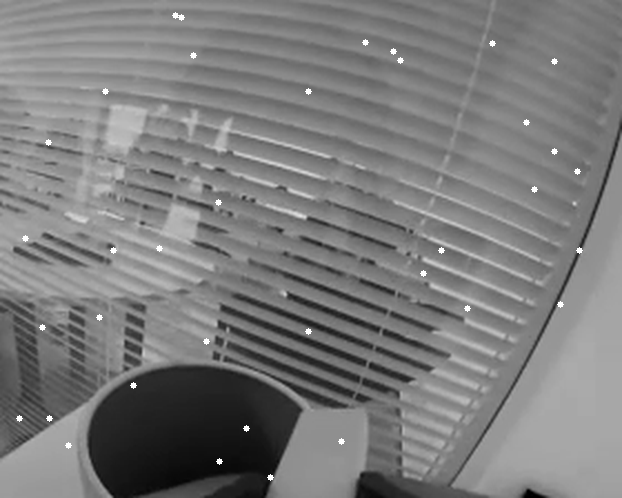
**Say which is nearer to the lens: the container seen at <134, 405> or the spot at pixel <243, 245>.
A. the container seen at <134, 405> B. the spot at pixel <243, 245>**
A

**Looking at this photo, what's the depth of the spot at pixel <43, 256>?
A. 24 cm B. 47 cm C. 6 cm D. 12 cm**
B

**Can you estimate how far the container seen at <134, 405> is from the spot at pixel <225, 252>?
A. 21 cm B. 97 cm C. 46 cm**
A

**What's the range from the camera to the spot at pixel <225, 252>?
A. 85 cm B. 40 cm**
B

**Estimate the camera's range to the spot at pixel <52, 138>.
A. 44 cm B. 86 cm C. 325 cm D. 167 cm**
A

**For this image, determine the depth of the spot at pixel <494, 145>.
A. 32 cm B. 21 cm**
A

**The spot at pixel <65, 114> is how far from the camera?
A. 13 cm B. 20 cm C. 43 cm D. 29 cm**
C

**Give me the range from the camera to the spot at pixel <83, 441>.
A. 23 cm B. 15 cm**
B

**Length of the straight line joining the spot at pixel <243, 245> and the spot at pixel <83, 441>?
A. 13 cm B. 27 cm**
B

